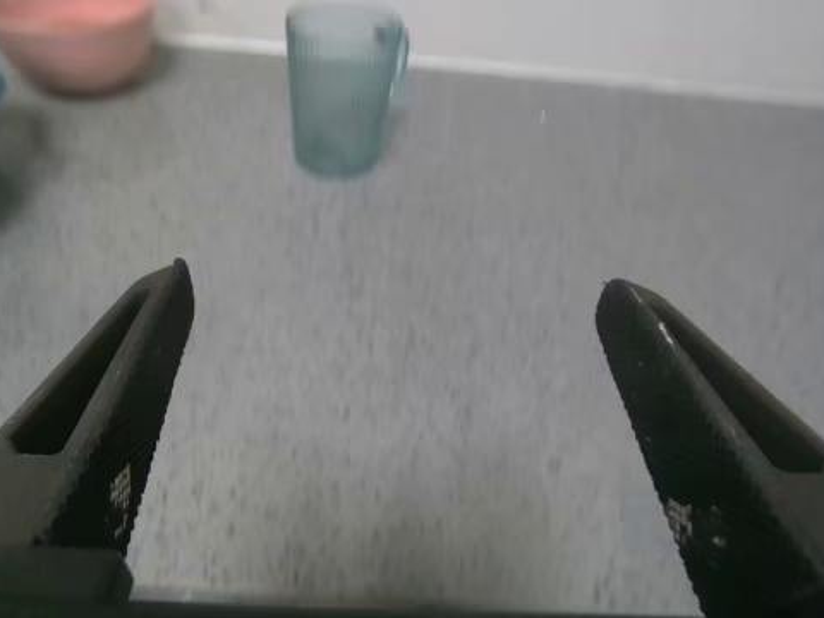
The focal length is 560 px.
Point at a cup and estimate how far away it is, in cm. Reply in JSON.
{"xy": [342, 86], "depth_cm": 39.2}
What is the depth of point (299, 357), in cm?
32.3
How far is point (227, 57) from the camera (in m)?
0.595
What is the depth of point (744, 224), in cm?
45.1
